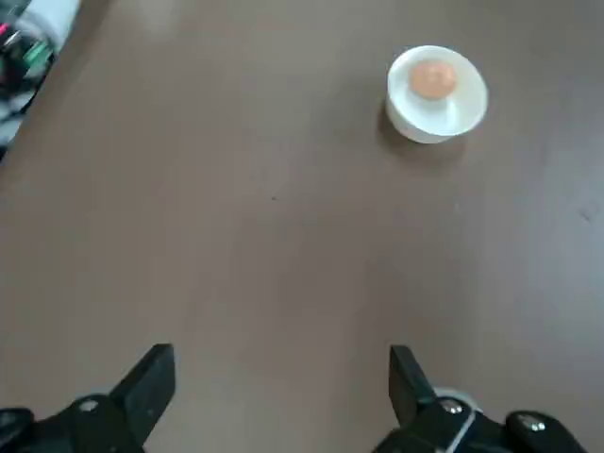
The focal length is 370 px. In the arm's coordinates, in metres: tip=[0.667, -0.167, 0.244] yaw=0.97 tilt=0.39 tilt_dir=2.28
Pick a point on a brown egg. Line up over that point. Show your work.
Brown egg: pixel (432, 77)
Going straight down, the gripper lands at: (275, 334)
Gap right in the picture ≈ 0.180 m
Gap up in the picture ≈ 0.298 m
Picture right, in the arm's axes = (cos(yaw), sin(yaw)) = (cos(0.97), sin(0.97)) = (0.565, 0.825)
Picture up, in the arm's axes = (-sin(yaw), cos(yaw)) = (-0.825, 0.565)
Move = gap right × picture right + gap up × picture up = 0.180 × (0.565, 0.825) + 0.298 × (-0.825, 0.565) = (-0.144, 0.317) m
Target = tip + move = (0.667, -0.167) + (-0.144, 0.317) = (0.523, 0.150) m
Length of the move = √((-0.144)² + 0.317²) = 0.348 m
Lined up to begin with (within 0.02 m)? 0.348 ≥ 0.02, so no
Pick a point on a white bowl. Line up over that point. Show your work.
White bowl: pixel (413, 125)
Going straight down, the gripper lands at: (275, 334)
Gap right in the picture ≈ 0.150 m
Gap up in the picture ≈ 0.231 m
Picture right, in the arm's axes = (cos(yaw), sin(yaw)) = (cos(0.97), sin(0.97)) = (0.565, 0.825)
Picture up, in the arm's axes = (-sin(yaw), cos(yaw)) = (-0.825, 0.565)
Move = gap right × picture right + gap up × picture up = 0.150 × (0.565, 0.825) + 0.231 × (-0.825, 0.565) = (-0.106, 0.254) m
Target = tip + move = (0.667, -0.167) + (-0.106, 0.254) = (0.561, 0.087) m
Length of the move = √((-0.106)² + 0.254²) = 0.275 m
Lined up to begin with (within 0.02 m)? 0.275 ≥ 0.02, so no
